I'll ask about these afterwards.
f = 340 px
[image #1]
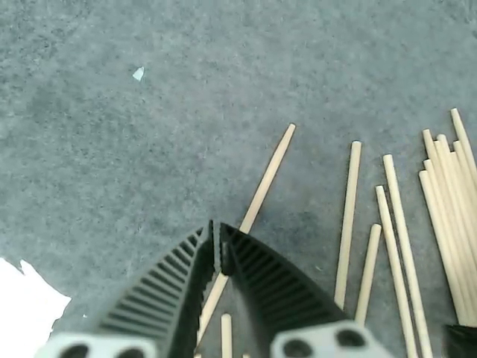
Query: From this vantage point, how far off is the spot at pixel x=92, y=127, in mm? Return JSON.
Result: {"estimate_mm": 188}
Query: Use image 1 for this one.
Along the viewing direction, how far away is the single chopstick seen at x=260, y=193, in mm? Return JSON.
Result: {"estimate_mm": 205}
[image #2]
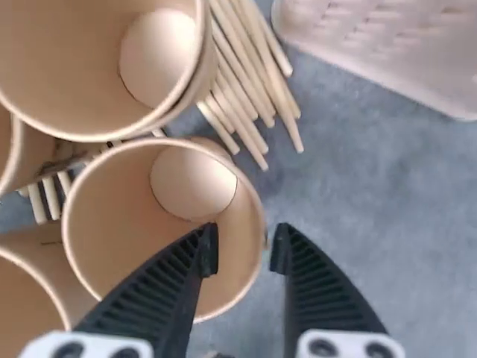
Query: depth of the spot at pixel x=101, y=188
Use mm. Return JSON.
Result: {"estimate_mm": 151}
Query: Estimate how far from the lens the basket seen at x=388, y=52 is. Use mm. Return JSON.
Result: {"estimate_mm": 160}
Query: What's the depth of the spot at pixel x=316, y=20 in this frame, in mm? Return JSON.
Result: {"estimate_mm": 160}
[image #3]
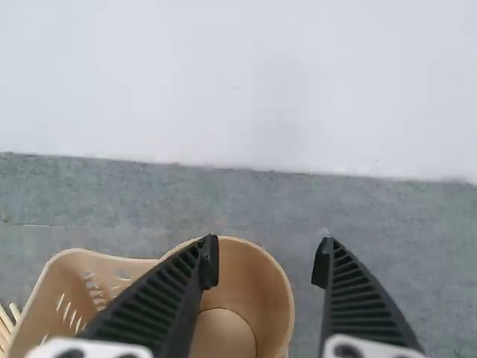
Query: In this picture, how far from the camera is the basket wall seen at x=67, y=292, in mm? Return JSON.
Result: {"estimate_mm": 228}
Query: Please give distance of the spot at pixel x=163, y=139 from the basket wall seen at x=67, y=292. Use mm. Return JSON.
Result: {"estimate_mm": 276}
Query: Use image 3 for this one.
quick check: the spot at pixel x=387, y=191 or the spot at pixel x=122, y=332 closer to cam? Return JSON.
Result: {"estimate": "spot at pixel x=122, y=332"}
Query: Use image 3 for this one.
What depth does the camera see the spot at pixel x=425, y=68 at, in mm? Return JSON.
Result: {"estimate_mm": 411}
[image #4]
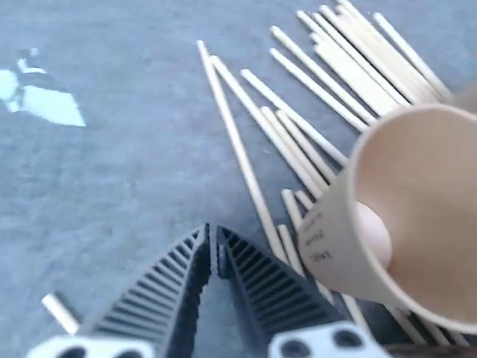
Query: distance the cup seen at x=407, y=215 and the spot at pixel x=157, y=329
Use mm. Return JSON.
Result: {"estimate_mm": 149}
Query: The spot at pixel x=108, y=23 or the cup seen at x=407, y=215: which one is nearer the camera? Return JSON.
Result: {"estimate": "cup seen at x=407, y=215"}
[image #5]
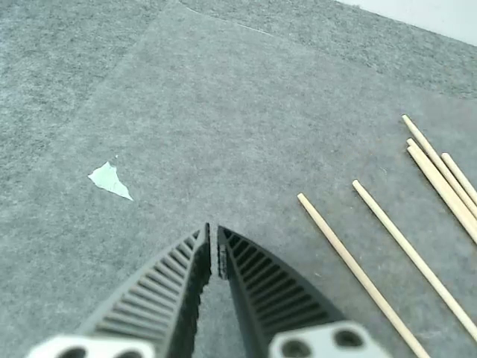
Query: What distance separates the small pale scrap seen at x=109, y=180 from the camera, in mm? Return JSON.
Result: {"estimate_mm": 226}
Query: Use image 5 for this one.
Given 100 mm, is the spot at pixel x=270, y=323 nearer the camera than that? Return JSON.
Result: {"estimate": true}
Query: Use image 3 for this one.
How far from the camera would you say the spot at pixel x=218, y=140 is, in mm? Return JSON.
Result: {"estimate_mm": 478}
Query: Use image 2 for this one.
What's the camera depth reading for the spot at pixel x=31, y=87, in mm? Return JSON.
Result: {"estimate_mm": 127}
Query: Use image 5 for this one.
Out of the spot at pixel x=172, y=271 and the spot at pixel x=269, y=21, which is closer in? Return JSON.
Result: {"estimate": "spot at pixel x=172, y=271"}
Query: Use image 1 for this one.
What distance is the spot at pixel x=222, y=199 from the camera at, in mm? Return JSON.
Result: {"estimate_mm": 199}
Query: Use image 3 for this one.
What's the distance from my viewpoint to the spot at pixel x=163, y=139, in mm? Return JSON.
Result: {"estimate_mm": 470}
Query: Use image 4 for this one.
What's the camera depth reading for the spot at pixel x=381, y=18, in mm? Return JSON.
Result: {"estimate_mm": 260}
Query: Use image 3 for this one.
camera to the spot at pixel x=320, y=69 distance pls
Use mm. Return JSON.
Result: {"estimate_mm": 404}
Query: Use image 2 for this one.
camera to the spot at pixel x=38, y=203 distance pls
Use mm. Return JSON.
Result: {"estimate_mm": 220}
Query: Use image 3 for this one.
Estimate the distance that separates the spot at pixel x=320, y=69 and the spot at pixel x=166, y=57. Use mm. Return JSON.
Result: {"estimate_mm": 180}
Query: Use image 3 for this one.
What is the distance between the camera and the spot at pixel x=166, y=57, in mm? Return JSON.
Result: {"estimate_mm": 381}
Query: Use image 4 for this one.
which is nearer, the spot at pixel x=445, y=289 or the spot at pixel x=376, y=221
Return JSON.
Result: {"estimate": "spot at pixel x=445, y=289"}
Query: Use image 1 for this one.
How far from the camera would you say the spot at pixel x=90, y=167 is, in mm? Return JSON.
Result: {"estimate_mm": 185}
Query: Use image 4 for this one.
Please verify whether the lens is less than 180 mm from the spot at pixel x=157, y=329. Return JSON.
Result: {"estimate": true}
